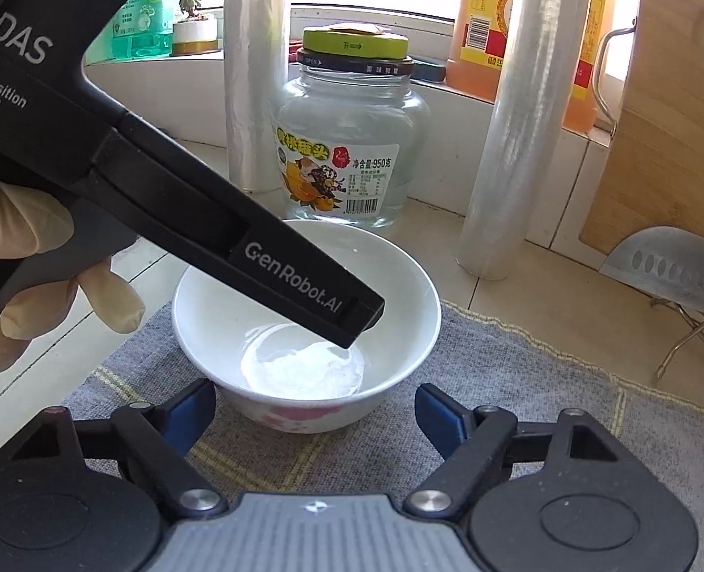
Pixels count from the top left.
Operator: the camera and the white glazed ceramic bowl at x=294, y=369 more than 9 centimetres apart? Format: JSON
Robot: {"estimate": true}
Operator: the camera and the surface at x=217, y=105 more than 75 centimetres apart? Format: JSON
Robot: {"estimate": false}
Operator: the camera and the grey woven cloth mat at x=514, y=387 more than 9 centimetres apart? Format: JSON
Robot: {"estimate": true}
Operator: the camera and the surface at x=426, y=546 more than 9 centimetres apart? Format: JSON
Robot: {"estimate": false}
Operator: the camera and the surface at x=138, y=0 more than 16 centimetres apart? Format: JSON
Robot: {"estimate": true}
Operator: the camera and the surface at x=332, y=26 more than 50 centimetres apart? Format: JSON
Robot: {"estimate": false}
